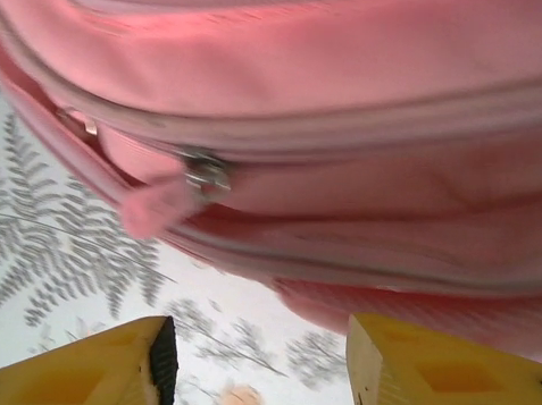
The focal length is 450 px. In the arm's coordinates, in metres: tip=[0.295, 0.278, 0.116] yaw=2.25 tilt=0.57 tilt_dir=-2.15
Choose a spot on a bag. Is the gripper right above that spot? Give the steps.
Bag: at (345, 98)
Going straight down, the gripper lands at: (284, 299)
Error right in the image: about 0.020 m
Error up in the image: about 0.050 m
Image right, in the arm's axes = (cos(yaw), sin(yaw)) = (cos(2.25), sin(2.25)) = (-0.628, 0.778)
Image up, in the arm's axes = (-sin(yaw), cos(yaw)) = (-0.778, -0.628)
Move = error right * image right + error up * image up = 0.020 * (-0.628, 0.778) + 0.050 * (-0.778, -0.628) = (-0.051, -0.016) m
Target = tip + move = (0.295, 0.278) + (-0.051, -0.016) = (0.244, 0.262) m
Distance to move = sqrt((-0.051)^2 + (-0.016)^2) = 0.053 m
Lined up (within 0.02 m)? 0.053 >= 0.02, so no
